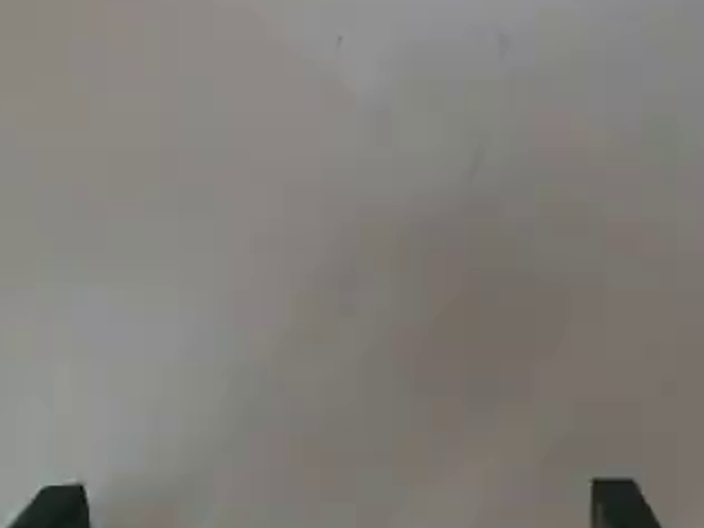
Prompt: the depth at point 538,279?
A. 68mm
B. 136mm
C. 272mm
D. 545mm
Response: D

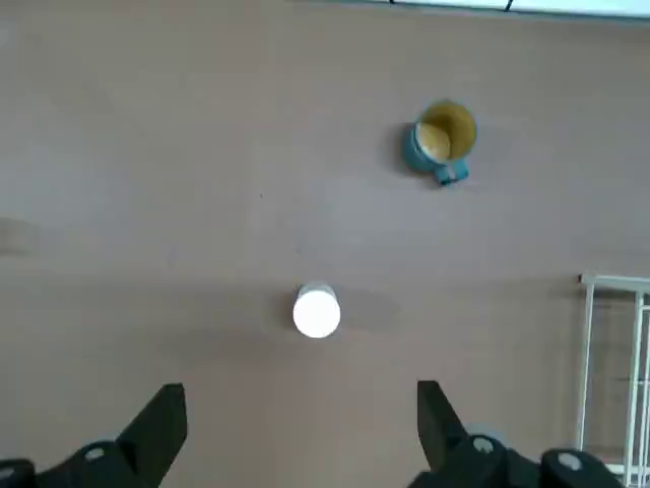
Prompt: the depth at point 588,337?
A. 385mm
B. 249mm
C. 595mm
D. 162mm
Response: C

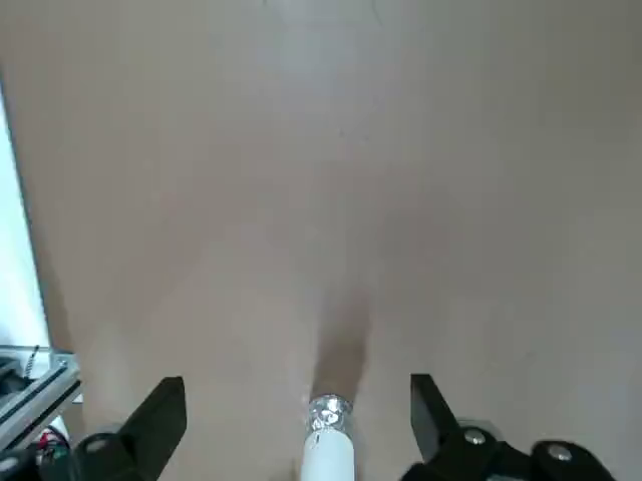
Prompt: the depth at point 174,423?
A. 67mm
B. 509mm
C. 259mm
D. 131mm
Response: D

